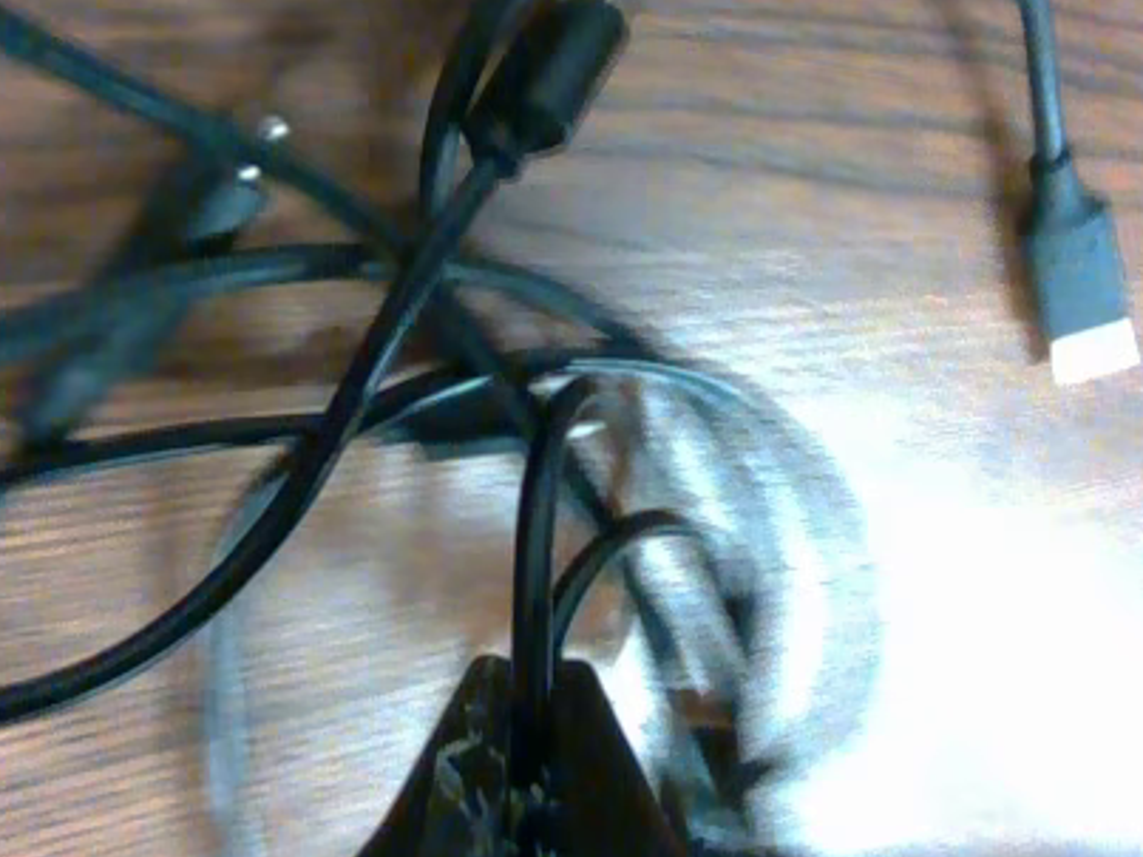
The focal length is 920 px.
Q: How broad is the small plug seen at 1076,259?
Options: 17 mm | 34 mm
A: 17 mm
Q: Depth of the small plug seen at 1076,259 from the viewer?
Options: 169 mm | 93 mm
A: 169 mm
